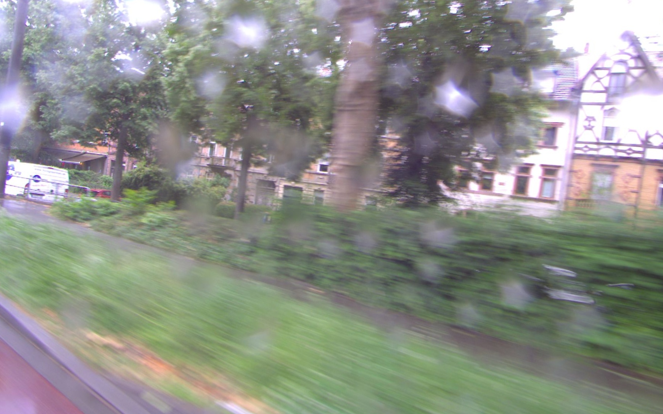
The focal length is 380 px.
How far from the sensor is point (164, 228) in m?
9.30

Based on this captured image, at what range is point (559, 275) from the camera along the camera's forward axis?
192 inches

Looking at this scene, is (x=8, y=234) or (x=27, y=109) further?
(x=27, y=109)

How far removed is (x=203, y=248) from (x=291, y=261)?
7.19 feet

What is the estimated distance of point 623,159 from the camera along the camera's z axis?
24112mm

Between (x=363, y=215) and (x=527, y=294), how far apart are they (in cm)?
262

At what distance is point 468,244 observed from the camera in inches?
220

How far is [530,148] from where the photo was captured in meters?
15.9

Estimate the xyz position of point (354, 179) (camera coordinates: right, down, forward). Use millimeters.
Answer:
(413, -471, 6641)

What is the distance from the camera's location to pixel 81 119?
77.0 ft

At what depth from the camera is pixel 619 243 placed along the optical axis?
15.2ft

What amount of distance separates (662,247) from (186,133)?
65.7ft

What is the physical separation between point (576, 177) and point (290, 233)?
25.3 meters

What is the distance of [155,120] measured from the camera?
2450 cm

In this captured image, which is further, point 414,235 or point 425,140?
point 425,140

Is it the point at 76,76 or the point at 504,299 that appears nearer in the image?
the point at 504,299

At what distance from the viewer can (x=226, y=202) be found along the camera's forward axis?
113 feet

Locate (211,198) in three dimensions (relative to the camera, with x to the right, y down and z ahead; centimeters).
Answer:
(-1037, -68, 3276)

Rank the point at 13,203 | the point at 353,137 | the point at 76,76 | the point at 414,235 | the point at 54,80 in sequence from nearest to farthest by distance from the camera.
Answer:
the point at 414,235 < the point at 353,137 < the point at 13,203 < the point at 76,76 < the point at 54,80

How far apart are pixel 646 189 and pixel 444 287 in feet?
85.9

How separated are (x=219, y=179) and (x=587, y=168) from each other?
29560 millimetres

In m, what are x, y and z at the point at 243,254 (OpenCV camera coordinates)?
(-1.81, 0.93, 7.74)

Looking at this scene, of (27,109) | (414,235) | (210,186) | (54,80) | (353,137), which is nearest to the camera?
(414,235)
